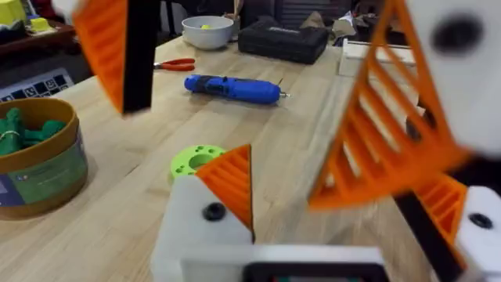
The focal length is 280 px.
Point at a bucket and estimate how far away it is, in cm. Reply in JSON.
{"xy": [47, 169], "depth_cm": 32.4}
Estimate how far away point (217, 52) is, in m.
0.84
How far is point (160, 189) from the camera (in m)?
0.39
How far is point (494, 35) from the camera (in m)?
0.07
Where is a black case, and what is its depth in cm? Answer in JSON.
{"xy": [281, 40], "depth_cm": 77.0}
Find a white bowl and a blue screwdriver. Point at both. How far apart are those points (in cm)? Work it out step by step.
White bowl: pixel (207, 32), depth: about 78.5 cm
Blue screwdriver: pixel (232, 87), depth: about 57.9 cm
Difference across the image: about 20.7 cm
Depth difference = 78.5 - 57.9 = 20.6 cm
Straight-line distance = sqrt(difference across the image^2 + depth difference^2) = sqrt(20.7^2 + 20.6^2) = 29.2 cm
